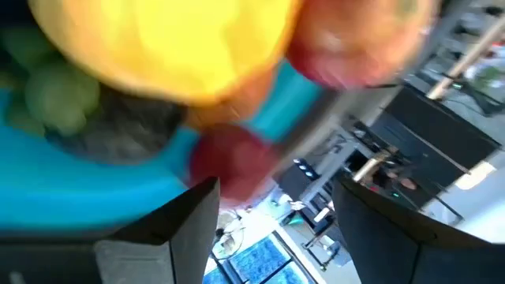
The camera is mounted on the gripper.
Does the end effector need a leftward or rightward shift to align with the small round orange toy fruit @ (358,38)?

Right, judging by the image.

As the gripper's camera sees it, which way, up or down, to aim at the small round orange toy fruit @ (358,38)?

The gripper should go up.

